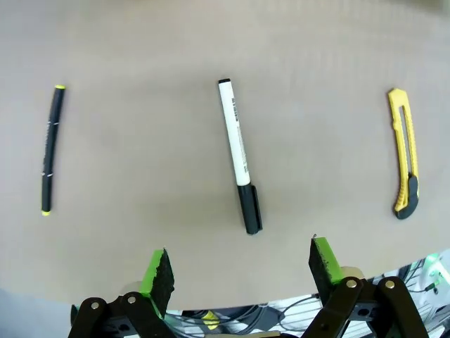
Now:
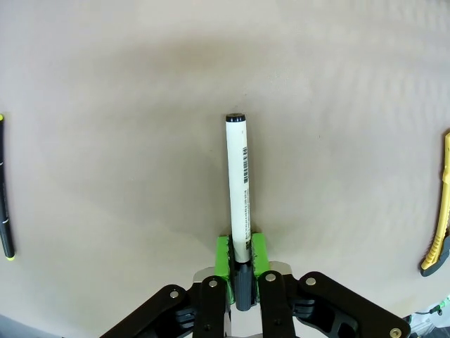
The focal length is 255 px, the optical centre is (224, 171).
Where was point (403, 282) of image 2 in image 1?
[381, 225]
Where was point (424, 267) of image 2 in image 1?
[397, 209]
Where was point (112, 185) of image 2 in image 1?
[149, 134]
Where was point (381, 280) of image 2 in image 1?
[360, 220]
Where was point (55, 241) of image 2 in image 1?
[94, 188]
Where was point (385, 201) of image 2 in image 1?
[347, 144]
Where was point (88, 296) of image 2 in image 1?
[114, 243]
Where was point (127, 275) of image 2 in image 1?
[153, 214]
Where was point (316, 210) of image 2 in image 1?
[294, 149]
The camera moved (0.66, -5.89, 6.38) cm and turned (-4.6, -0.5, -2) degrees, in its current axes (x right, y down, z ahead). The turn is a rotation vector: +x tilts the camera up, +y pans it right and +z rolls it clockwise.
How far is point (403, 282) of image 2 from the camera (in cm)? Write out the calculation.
Same point in image 1: (381, 225)
Lens distortion: too large to triangulate
Depth by eye ~ 18.6 cm
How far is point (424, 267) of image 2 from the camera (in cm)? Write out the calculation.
Same point in image 1: (397, 209)
Lens distortion: too large to triangulate
Depth by eye ~ 17.0 cm
